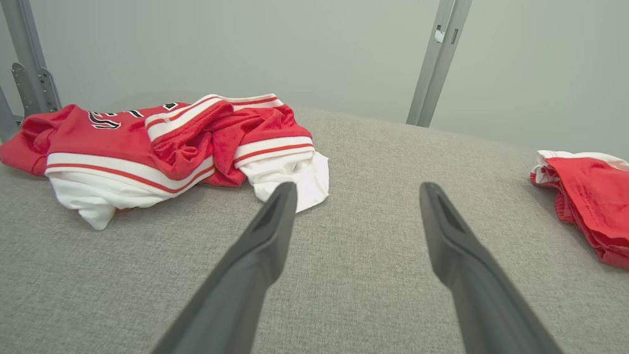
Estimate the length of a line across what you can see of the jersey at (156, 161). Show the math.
True size ≈ 26.1 cm
Opposite edges: (25, 171), (317, 150)
Size in pixels = √((317 - 25)² + (171 - 150)²) = 293 px
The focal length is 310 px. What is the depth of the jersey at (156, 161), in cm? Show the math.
Distance = focal length · true size / size in pixels = 310 · 26.1 / 293 = 27.6 cm
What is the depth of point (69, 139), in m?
0.26
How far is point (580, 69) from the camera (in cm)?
76.3
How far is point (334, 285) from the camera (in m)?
0.22
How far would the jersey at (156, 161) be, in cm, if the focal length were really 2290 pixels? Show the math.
Distance = focal length · true size / size in pixels = 2290 · 26.1 / 293 = 204.0 cm
